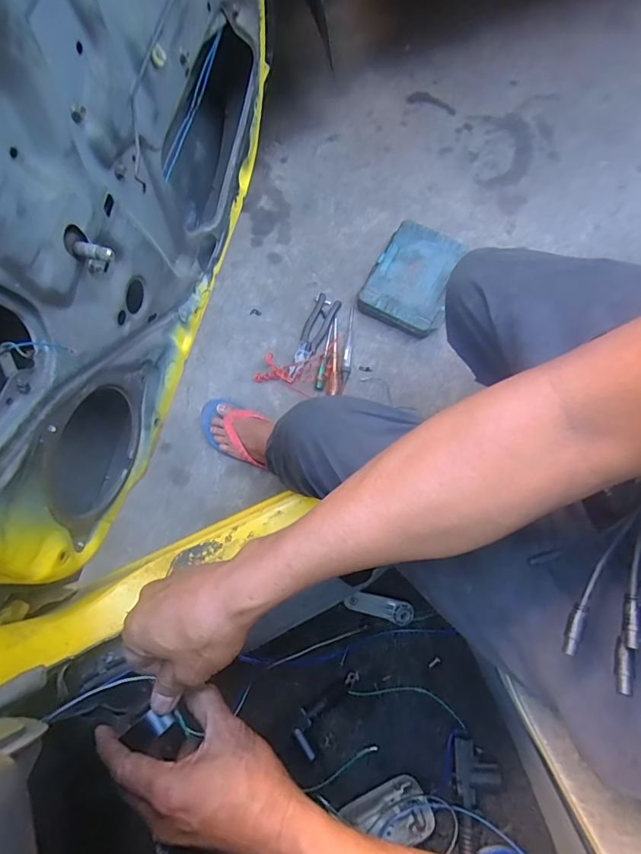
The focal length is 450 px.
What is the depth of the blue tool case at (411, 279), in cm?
102.7
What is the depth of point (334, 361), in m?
0.986
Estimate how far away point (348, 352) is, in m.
1.003
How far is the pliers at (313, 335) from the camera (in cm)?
102.3
